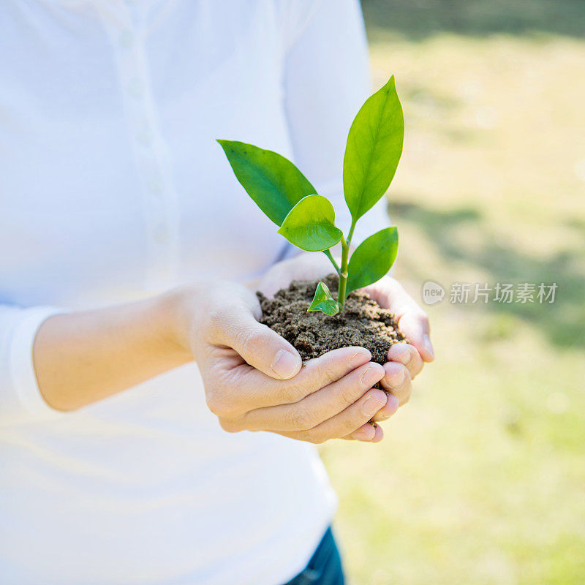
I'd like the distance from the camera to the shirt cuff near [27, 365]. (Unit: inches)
In camera coordinates, the shirt cuff near [27, 365] has a depth of 24.4 inches.
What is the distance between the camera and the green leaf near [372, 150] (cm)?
The estimated depth of the green leaf near [372, 150] from the camera is 58.4 centimetres.
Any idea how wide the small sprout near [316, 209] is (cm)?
The real width of the small sprout near [316, 209] is roughly 11.7 centimetres.
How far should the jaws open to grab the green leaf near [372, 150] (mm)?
For the green leaf near [372, 150], the width is 31 millimetres.
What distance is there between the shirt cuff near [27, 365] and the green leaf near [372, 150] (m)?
The actual distance between the shirt cuff near [27, 365] and the green leaf near [372, 150] is close to 0.250 metres.
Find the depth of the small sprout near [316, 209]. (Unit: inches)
The small sprout near [316, 209] is at a depth of 22.2 inches.
